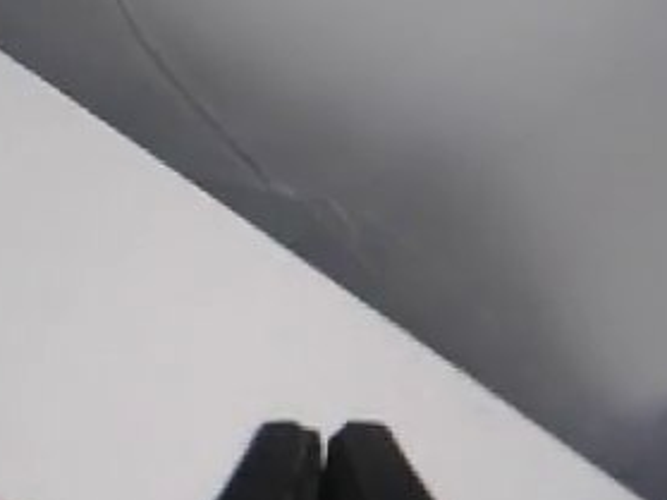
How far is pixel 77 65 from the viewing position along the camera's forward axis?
710mm

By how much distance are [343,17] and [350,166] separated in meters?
0.094

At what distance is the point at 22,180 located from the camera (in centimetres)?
58.0

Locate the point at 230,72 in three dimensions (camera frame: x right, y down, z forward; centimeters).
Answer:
(-6.0, -10.4, 68.7)

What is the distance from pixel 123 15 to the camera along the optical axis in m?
0.685

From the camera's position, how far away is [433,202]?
701 millimetres

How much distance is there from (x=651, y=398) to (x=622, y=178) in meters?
0.154

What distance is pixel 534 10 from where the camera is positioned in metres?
0.622

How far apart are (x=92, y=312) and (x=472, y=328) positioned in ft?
0.923

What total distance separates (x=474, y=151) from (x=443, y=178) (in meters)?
0.026

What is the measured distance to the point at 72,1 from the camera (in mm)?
687

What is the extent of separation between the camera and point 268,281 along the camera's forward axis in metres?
0.635

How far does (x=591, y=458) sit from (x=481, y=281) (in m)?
0.148

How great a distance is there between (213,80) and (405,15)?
0.124m

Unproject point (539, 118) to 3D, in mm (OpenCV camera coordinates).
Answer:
(114, -73, 656)

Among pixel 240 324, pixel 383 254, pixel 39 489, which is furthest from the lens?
pixel 383 254

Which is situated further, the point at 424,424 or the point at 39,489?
the point at 424,424

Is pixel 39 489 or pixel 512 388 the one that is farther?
pixel 512 388

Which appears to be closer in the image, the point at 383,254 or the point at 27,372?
the point at 27,372

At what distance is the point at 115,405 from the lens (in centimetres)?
51.9

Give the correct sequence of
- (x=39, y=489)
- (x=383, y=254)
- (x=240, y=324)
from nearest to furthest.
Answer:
1. (x=39, y=489)
2. (x=240, y=324)
3. (x=383, y=254)

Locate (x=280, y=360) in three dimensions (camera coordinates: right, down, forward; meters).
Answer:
(-0.027, 0.056, 0.598)

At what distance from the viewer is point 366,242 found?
730mm
